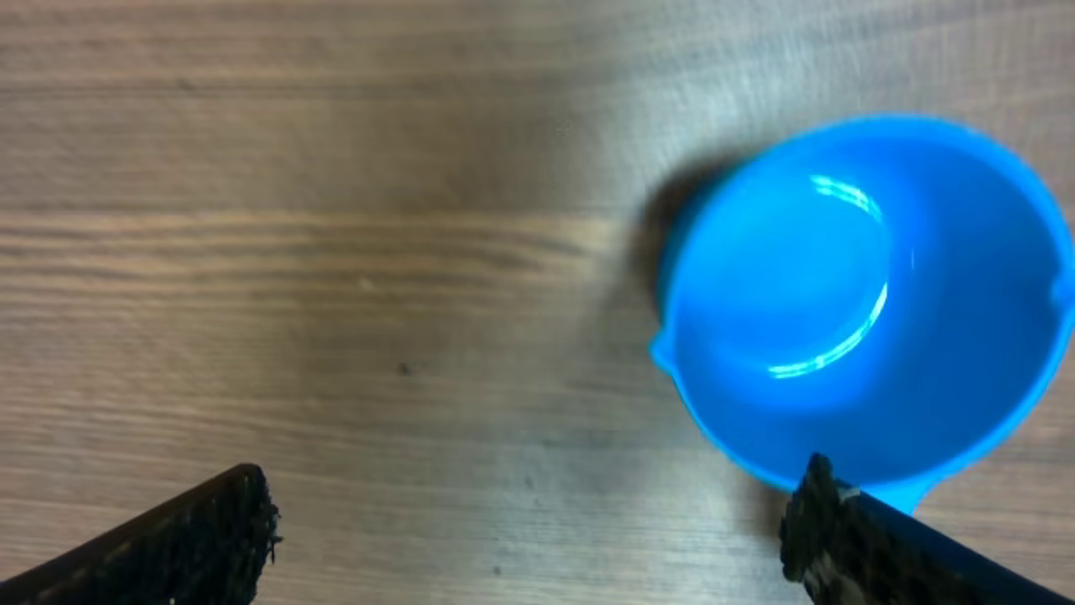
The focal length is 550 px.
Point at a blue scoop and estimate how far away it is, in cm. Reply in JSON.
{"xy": [865, 303], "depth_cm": 16.2}
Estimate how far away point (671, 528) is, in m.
0.19
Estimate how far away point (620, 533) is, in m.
0.19
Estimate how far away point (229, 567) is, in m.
0.08
